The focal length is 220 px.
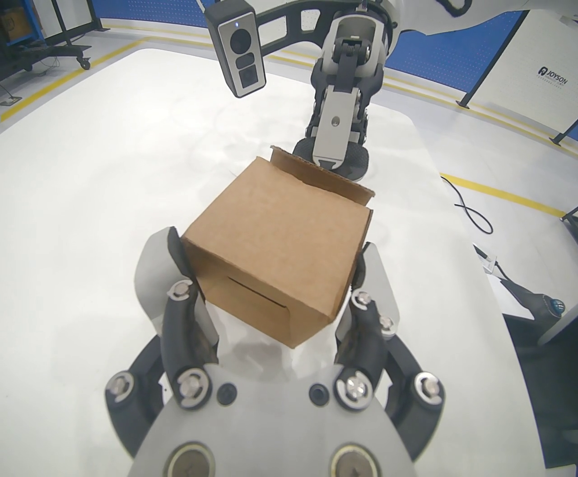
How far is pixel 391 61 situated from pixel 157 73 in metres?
3.053

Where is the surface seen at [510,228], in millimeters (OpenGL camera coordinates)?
(1481, 89, -1269)

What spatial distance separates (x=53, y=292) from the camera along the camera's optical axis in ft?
0.473

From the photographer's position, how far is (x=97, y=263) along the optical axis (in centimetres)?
16.2

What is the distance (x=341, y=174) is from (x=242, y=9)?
0.141 metres

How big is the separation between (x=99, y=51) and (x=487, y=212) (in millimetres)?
3586

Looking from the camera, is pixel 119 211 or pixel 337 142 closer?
pixel 337 142

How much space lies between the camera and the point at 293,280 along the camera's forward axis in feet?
0.307

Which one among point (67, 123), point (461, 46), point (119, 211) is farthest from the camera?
point (461, 46)

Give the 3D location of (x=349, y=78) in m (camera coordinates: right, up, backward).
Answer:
(0.049, 0.108, -0.138)

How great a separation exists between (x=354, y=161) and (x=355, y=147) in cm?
1.2

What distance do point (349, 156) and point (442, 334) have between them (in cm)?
16.9

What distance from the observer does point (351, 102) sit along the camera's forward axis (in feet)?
0.456

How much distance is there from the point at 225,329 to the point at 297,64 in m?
2.984

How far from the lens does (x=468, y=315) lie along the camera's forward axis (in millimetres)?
192

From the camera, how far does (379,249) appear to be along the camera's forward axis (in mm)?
221

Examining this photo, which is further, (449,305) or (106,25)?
(106,25)

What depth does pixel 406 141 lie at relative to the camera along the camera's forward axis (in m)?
0.377

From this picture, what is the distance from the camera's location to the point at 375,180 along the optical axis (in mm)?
291

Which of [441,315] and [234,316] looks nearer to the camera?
[234,316]

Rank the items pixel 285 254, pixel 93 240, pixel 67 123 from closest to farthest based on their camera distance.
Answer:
pixel 285 254
pixel 93 240
pixel 67 123

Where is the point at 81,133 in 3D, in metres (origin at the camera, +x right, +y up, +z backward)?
(-0.235, 0.132, -0.245)

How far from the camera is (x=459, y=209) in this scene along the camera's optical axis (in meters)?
1.291
